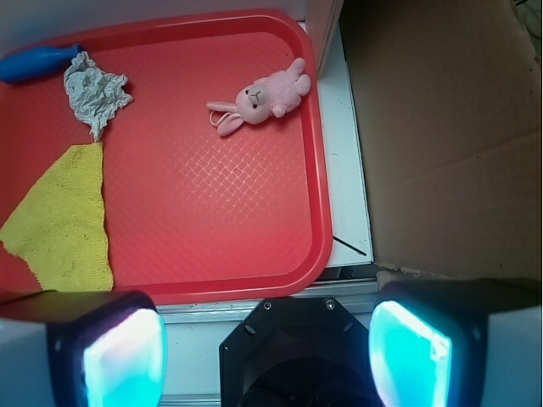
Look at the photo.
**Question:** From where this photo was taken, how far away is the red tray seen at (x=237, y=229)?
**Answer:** about 28.9 centimetres

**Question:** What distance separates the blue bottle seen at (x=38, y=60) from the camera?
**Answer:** about 28.9 centimetres

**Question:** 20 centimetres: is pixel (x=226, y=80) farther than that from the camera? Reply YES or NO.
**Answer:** YES

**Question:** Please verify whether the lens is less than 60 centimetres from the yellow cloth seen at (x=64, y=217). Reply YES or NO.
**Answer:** YES

